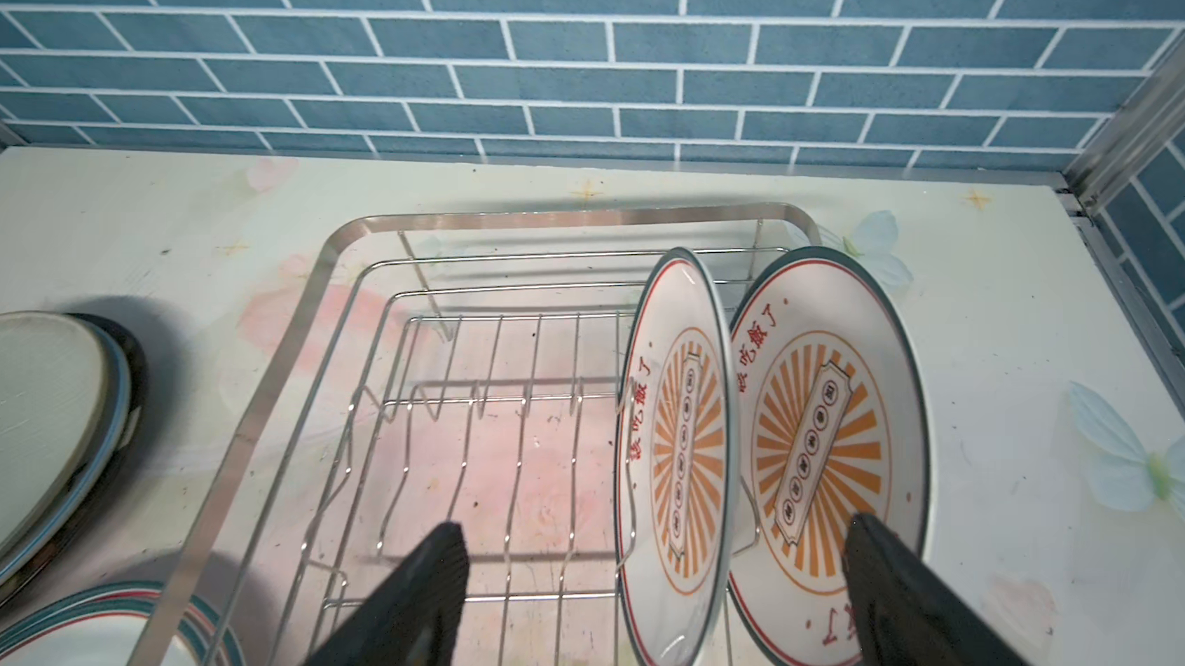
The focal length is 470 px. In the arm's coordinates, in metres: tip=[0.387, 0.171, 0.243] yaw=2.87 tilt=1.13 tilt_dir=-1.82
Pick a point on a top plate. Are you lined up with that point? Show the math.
Top plate: at (676, 445)
Where the gripper would land if lowered straight down: (658, 612)
Offset right in the picture ≈ 0.011 m
Offset up in the picture ≈ 0.063 m
Picture right, in the arm's axes = (cos(yaw), sin(yaw)) = (cos(2.87), sin(2.87)) = (-0.963, 0.268)
Picture up, in the arm's axes = (-sin(yaw), cos(yaw)) = (-0.268, -0.963)
Move = offset right × picture right + offset up × picture up = 0.011 × (-0.963, 0.268) + 0.063 × (-0.268, -0.963) = (-0.027, -0.058) m
Goal = tip + move = (0.387, 0.171) + (-0.027, -0.058) = (0.360, 0.113) m
Distance to move = √((-0.027)² + (-0.058)²) = 0.064 m
Lined up (within 0.02 m)? 0.064 ≥ 0.02, so no
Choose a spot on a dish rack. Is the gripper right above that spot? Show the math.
Dish rack: at (434, 404)
Where the gripper would land if lowered straight down: (658, 612)
Offset right in the picture ≈ -0.166 m
Offset up in the picture ≈ 0.127 m
Picture right, in the arm's axes = (cos(yaw), sin(yaw)) = (cos(2.87), sin(2.87)) = (-0.963, 0.268)
Picture up, in the arm's axes = (-sin(yaw), cos(yaw)) = (-0.268, -0.963)
Move = offset right × picture right + offset up × picture up = -0.166 × (-0.963, 0.268) + 0.127 × (-0.268, -0.963) = (0.126, -0.167) m
Goal = tip + move = (0.387, 0.171) + (0.126, -0.167) = (0.513, 0.004) m
Distance to move = √(0.126² + (-0.167)²) = 0.209 m
Lined up (within 0.02 m)? 0.209 ≥ 0.02, so no
